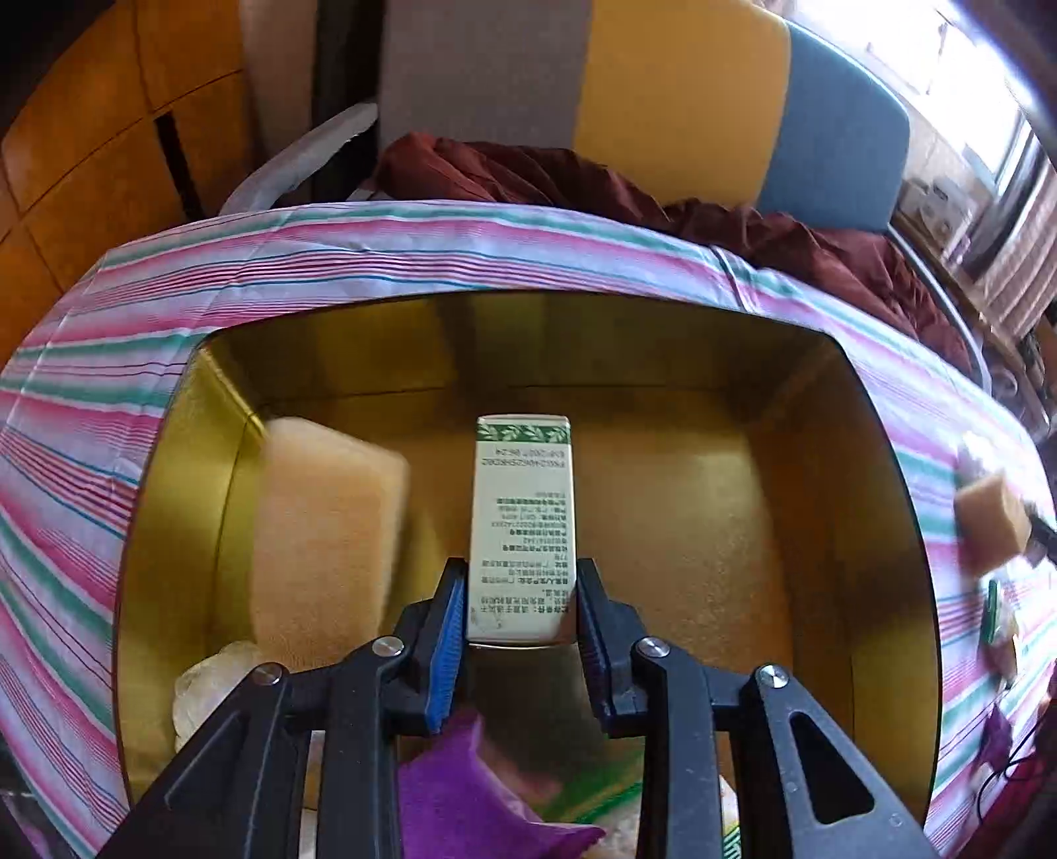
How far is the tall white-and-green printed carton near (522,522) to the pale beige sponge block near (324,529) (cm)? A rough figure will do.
Approximately 6 cm.

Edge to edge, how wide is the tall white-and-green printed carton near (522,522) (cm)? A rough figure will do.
Approximately 3 cm.

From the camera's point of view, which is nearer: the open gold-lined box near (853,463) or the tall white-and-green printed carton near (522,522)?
The tall white-and-green printed carton.

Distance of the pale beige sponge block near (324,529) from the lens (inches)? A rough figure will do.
Approximately 4 in.

